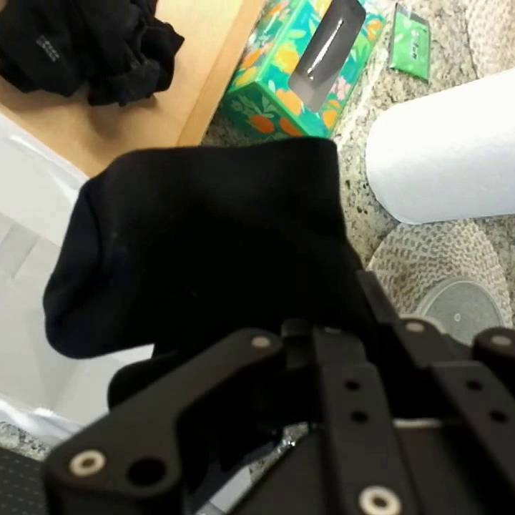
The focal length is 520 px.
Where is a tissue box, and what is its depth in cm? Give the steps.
Pixel: (274, 106)
Edges: (250, 39), (352, 89)
Size in the image = sqrt((352 - 250)^2 + (89 - 39)^2) = 114 px
Physical size ≈ 13.8 cm
Depth = focal length * physical size / size in the image = 520 * 13.8 / 114 = 62.9 cm
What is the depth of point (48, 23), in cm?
48.9
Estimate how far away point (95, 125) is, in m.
0.550
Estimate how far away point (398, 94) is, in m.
0.671
